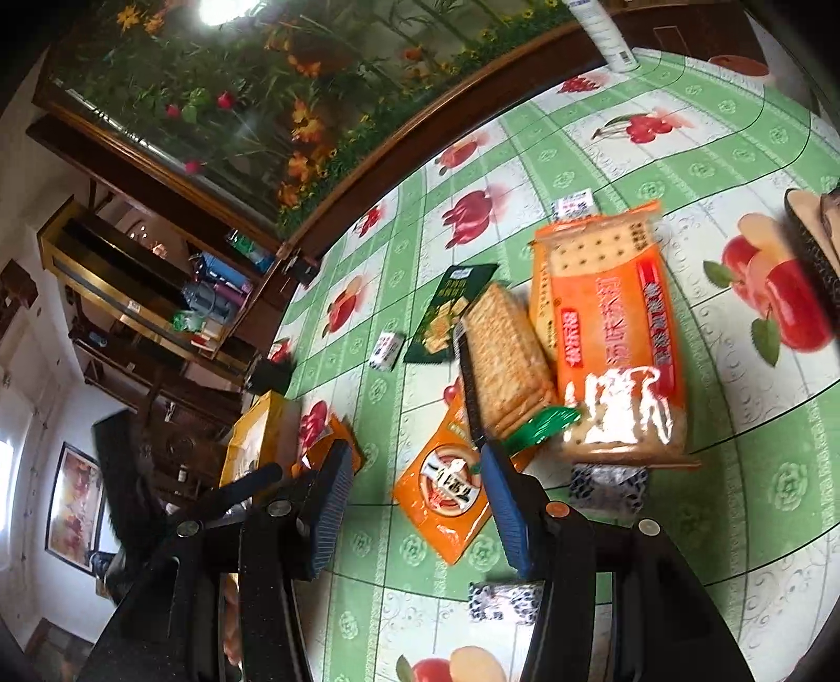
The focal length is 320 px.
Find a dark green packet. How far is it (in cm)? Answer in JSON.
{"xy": [462, 283], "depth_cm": 23.8}
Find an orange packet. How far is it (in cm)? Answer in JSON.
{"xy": [619, 365], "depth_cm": 10.9}
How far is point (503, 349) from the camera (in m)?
0.15
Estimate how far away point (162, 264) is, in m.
1.68
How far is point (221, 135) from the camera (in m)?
0.90
